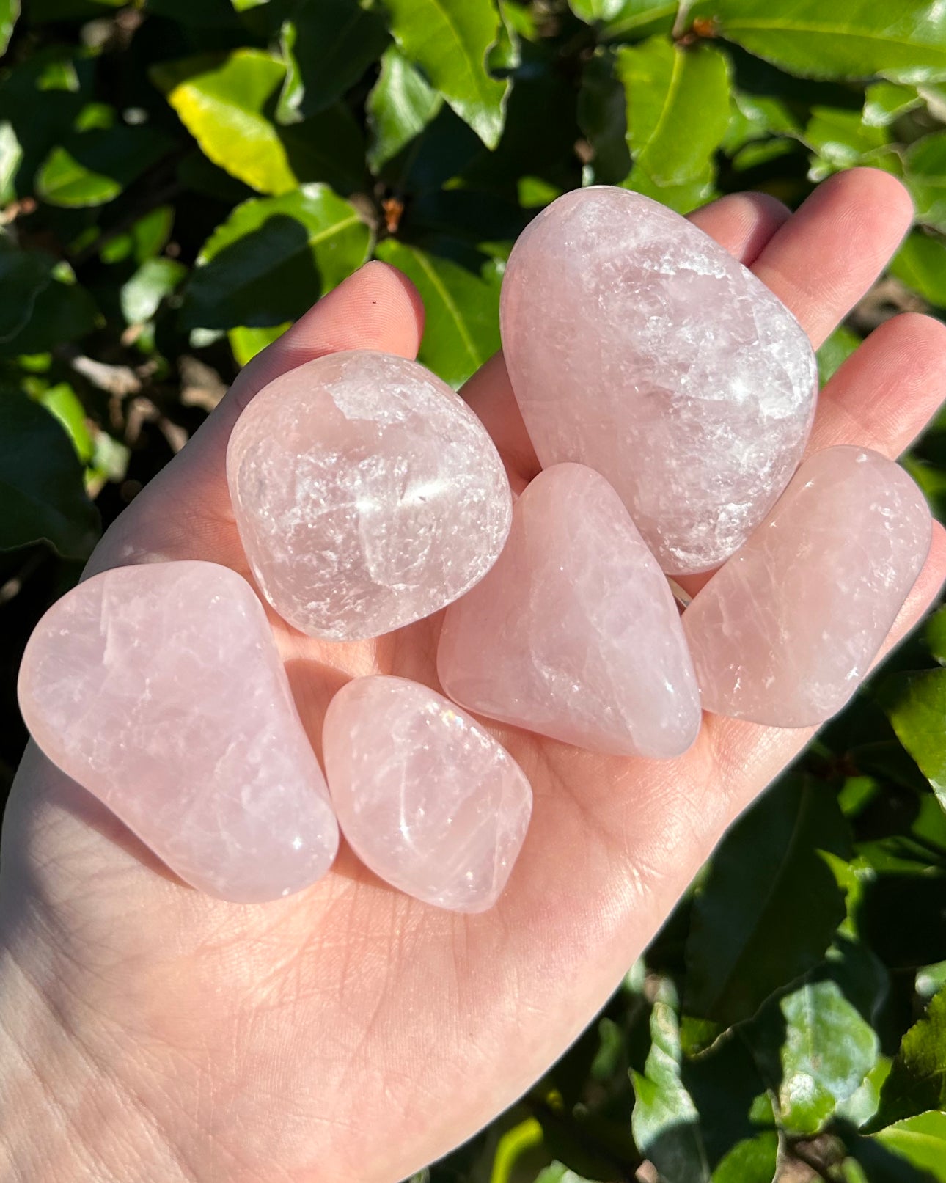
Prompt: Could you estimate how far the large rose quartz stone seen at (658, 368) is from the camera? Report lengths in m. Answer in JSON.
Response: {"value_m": 0.248}

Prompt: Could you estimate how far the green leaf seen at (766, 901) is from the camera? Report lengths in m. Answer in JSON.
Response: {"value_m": 0.274}

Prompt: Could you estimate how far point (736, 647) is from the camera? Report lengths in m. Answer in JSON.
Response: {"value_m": 0.252}

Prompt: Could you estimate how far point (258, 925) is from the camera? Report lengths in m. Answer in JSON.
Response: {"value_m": 0.235}

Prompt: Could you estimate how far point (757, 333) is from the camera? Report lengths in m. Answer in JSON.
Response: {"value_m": 0.247}

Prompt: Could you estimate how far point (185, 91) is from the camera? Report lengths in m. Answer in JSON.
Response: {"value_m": 0.274}

